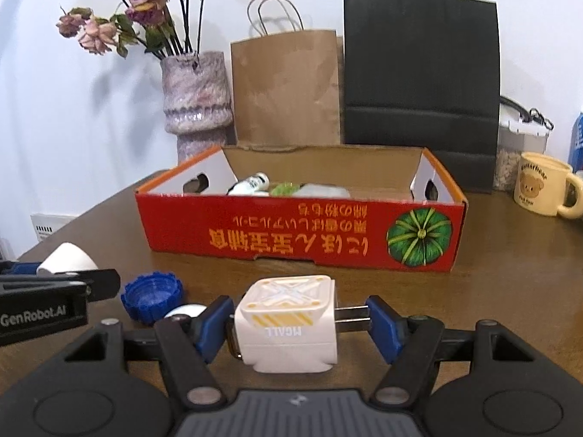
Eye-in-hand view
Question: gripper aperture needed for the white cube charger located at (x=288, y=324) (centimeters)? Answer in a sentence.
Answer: Edge to edge, the white cube charger located at (x=288, y=324) spans 3.9 centimetres.

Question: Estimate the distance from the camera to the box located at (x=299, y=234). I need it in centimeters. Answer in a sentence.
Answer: The camera sees the box located at (x=299, y=234) at a depth of 28.9 centimetres.

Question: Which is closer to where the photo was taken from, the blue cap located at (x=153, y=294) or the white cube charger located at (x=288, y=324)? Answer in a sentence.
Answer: In this photo, of the blue cap located at (x=153, y=294) and the white cube charger located at (x=288, y=324), the one closer to the camera is the white cube charger.

